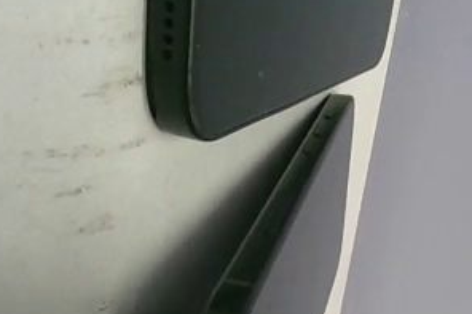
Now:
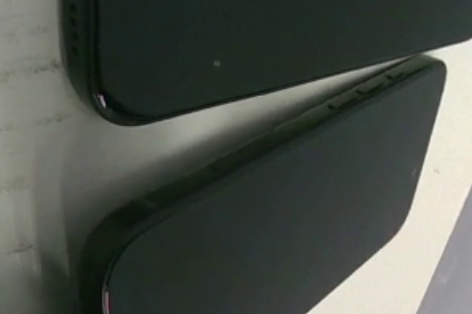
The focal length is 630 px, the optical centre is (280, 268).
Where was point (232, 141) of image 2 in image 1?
[240, 172]
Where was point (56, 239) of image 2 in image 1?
[129, 292]
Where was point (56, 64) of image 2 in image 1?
[139, 77]
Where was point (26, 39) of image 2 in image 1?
[121, 45]
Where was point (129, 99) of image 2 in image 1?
[208, 112]
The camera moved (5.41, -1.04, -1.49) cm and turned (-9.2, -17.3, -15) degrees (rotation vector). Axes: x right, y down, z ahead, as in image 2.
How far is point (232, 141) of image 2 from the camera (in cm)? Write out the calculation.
Match in image 1: (240, 172)
Lens distortion: small
Corrected for the turn = (240, 172) rotated by (9.2, 17.3, 15) degrees = (476, 79)
Parallax in x = 476 − 232 = 244 px
Pixels from centre = 476 − 280 = 196 px
Depth = (focal length × move right − pixels from centre × move ahead) ÷ parallax = (630 × 5.41 − 196 × (-1.49)) ÷ 244 = (3408.3 − (-292.04)) ÷ 244 = 3700.34 ÷ 244 = 15.2 cm
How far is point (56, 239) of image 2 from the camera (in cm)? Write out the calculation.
Match in image 1: (129, 292)
Lens distortion: small
Corrected for the turn = (129, 292) rotated by (9.2, 17.3, 15) degrees = (332, 177)
Parallax in x = 332 − 56 = 276 px
Pixels from centre = 332 − 280 = 52 px
Depth = (focal length × move right − pixels from centre × move ahead) ÷ parallax = (630 × 5.41 − 52 × (-1.49)) ÷ 276 = (3408.3 − (-77.48)) ÷ 276 = 3485.78 ÷ 276 = 12.6 cm
